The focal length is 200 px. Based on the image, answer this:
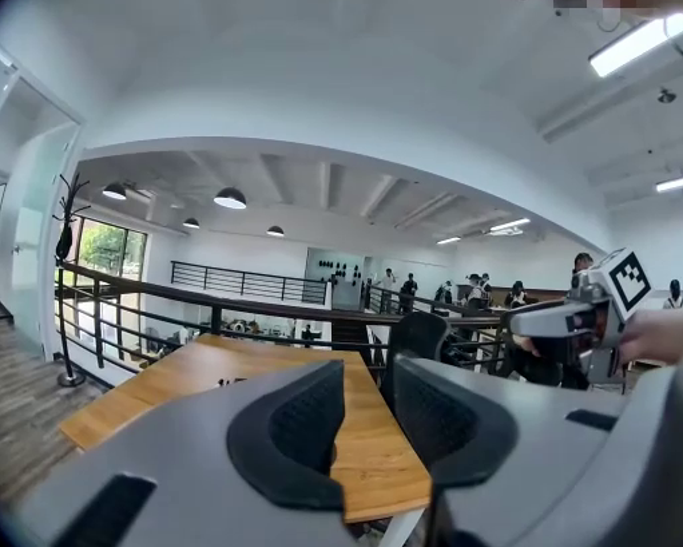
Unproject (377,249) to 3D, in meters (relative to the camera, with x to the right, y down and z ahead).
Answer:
(1.142, -0.772, 6.295)

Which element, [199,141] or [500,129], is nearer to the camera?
[199,141]

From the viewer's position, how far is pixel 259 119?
3.977ft

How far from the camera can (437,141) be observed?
4.606 ft

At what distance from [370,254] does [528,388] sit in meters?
6.329

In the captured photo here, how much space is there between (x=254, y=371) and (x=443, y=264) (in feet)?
20.673

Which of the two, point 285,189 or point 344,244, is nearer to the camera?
point 285,189

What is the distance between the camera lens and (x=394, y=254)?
6287 millimetres

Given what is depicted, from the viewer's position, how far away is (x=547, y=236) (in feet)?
10.712

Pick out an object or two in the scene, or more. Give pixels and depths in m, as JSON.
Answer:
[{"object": "table", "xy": [210, 369], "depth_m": 0.770}]

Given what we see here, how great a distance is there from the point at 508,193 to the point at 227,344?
259.6cm

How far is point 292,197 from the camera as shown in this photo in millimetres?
5359

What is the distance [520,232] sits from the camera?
364.2 centimetres

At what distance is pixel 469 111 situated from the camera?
1448mm

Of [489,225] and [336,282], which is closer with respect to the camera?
[489,225]

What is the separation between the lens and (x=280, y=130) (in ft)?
4.039

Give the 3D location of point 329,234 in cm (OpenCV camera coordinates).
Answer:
(-38.3, -119.8, 616.0)

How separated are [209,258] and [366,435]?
6.313 m
